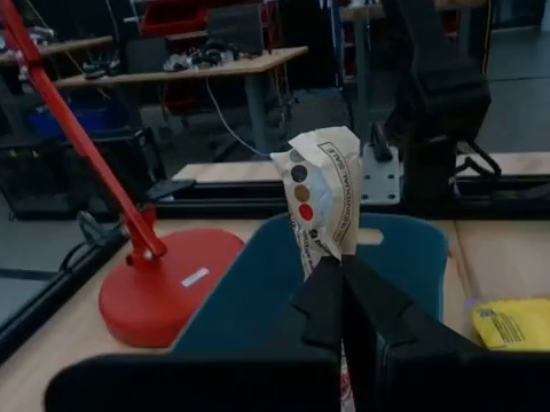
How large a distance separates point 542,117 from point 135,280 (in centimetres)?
336.6

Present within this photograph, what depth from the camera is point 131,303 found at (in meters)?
0.329

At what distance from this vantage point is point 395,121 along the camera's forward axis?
1.245 feet

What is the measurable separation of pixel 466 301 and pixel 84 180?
247.0 centimetres

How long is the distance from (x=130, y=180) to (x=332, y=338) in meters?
0.318

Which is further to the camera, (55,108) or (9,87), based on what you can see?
(9,87)

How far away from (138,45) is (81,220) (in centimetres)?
243.2

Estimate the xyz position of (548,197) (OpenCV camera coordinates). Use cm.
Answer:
(28.3, -0.9, 36.3)

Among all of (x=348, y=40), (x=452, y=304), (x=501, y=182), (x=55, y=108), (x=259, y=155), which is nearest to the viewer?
(x=452, y=304)

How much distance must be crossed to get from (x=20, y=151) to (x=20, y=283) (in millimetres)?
865

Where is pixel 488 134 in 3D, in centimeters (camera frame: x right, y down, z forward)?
(157.9, -53.0, 263.2)

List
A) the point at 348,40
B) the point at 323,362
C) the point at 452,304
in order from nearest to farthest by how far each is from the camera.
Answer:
the point at 323,362
the point at 452,304
the point at 348,40

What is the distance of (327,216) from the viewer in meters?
0.105

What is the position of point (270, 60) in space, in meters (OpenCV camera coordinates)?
(-0.022, -0.915, 2.333)

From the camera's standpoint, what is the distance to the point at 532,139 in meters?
2.462

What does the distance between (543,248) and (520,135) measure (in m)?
2.716

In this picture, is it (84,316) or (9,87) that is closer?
(84,316)

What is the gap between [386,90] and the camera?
9.641 ft

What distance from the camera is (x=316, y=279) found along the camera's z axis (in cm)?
8.6

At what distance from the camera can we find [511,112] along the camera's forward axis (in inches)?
116.35

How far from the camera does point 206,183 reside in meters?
0.547

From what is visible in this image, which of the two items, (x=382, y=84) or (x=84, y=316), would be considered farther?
(x=382, y=84)

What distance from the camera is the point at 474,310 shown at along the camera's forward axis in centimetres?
27.1
